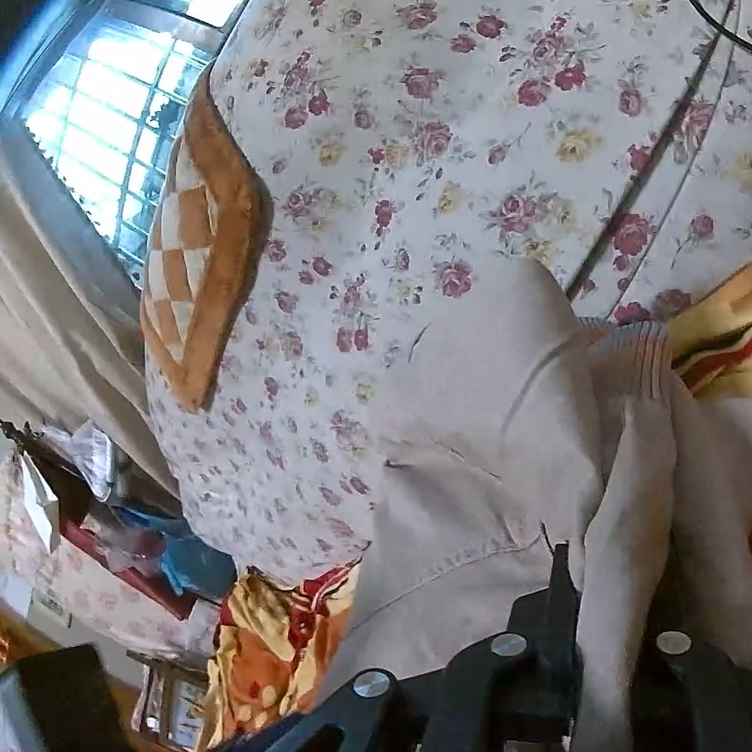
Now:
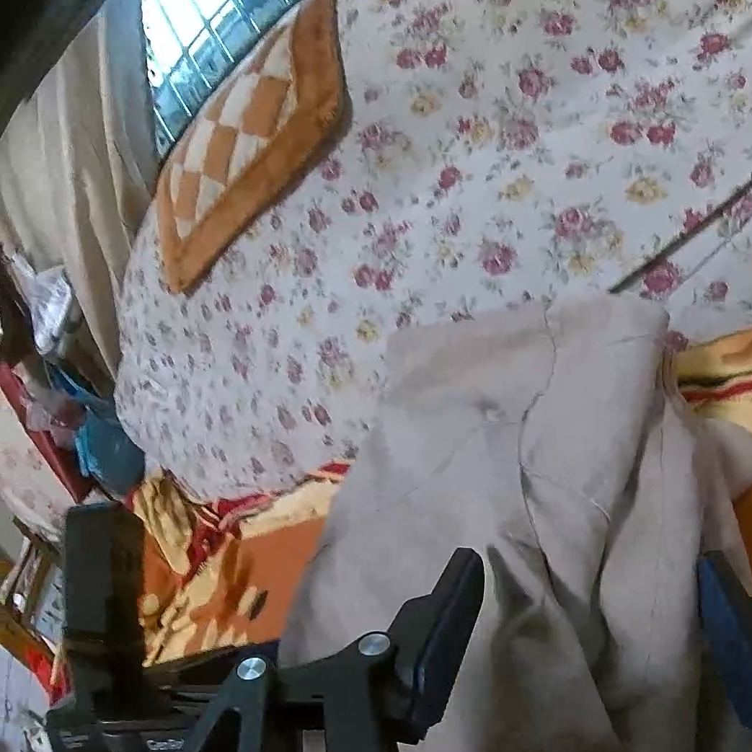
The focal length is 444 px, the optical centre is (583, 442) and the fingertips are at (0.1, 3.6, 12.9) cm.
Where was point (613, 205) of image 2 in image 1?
[548, 175]
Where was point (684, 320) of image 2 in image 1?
[677, 273]
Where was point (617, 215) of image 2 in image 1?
[557, 184]
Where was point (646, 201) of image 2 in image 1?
[582, 156]
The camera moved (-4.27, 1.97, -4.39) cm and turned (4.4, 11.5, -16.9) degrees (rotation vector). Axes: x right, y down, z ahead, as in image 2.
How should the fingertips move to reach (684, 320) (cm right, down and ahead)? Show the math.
Same point in image 1: (677, 273)
Lens distortion: small
Without the rotation = (677, 273) rotated by (-4.4, -11.5, 16.9) degrees = (624, 335)
Parallax in x = 624 - 684 = -60 px
Pixels from centre = 624 - 583 = 41 px
Depth = (focal length * move right - pixels from centre * move ahead) / parallax = (444 * (-4.27) - 41 * (-4.39)) / (-60) = (-1895.88 - (-179.99)) / (-60) = -1715.89 / (-60) = 28.6 cm
Right of the camera ≈ 6.8 cm
Down from the camera ≈ -8.2 cm
Offset = (right, down, depth) - fingertips = (6.8, -8.2, 28.6) - (0.1, 3.6, 12.9) = (6.7, -11.8, 15.7) cm
Would closing now pinch that exact spot? no
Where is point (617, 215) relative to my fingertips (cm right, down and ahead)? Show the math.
Same point in image 1: (557, 184)
Lens distortion: large, but it mostly cancels out here
Without the rotation = (557, 184) rotated by (-4.4, -11.5, 16.9) degrees = (540, 215)
Parallax in x = 540 - 617 = -77 px
Pixels from centre = 540 - 583 = -43 px
Depth = (focal length * move right - pixels from centre * move ahead) / parallax = (444 * (-4.27) - (-43) * (-4.39)) / (-77) = (-1895.88 - 188.77) / (-77) = -2084.65 / (-77) = 27.1 cm
Right of the camera ≈ 2.3 cm
Down from the camera ≈ -15.3 cm
Offset = (right, down, depth) - fingertips = (2.3, -15.3, 27.1) - (0.1, 3.6, 12.9) = (2.2, -18.9, 14.2) cm
Would closing now pinch that exact spot? no
